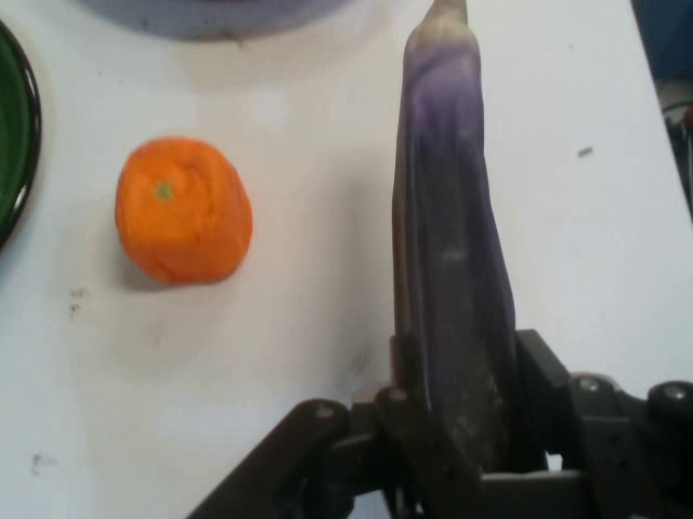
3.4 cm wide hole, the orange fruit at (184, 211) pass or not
nope

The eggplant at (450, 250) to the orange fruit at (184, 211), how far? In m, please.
roughly 0.143 m

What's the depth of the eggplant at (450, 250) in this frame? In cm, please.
roughly 17.5 cm

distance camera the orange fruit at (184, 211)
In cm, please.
roughly 27.9 cm

